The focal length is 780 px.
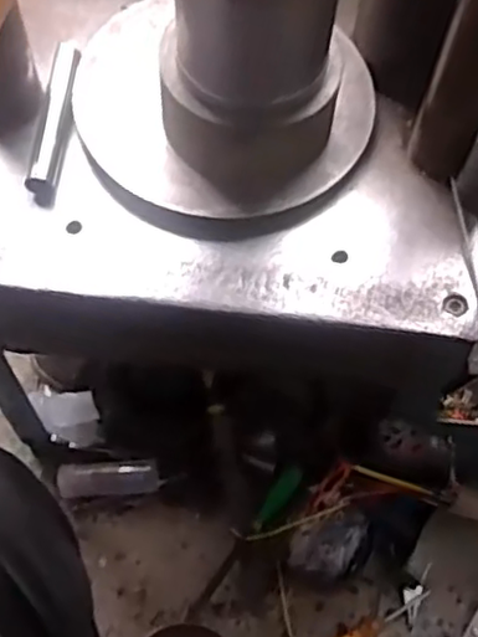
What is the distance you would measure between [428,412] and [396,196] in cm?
22.5

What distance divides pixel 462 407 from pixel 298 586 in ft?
1.06

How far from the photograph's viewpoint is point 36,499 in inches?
22.56

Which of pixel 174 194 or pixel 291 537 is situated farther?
pixel 291 537

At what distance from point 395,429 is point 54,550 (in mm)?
383

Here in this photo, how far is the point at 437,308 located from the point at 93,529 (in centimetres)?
55.3

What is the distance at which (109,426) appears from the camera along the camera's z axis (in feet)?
3.18

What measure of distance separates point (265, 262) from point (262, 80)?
150 mm

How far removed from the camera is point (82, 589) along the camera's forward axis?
0.57m

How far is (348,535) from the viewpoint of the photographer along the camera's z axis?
92.6 cm

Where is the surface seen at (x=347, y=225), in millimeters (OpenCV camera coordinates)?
(93, -79, 677)

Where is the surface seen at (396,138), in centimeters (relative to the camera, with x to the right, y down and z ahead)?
(14.3, -16.2, 71.6)

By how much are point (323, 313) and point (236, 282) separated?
0.248ft

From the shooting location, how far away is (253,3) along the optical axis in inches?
20.47

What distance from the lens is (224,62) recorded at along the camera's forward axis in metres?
0.57

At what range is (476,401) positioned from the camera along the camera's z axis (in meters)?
0.80

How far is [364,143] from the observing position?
2.275ft

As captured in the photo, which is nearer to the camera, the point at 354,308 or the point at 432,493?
the point at 354,308

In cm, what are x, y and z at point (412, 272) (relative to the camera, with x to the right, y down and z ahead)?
(14.6, -3.7, 65.7)

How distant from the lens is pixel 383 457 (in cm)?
83.3

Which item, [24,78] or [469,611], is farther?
[469,611]
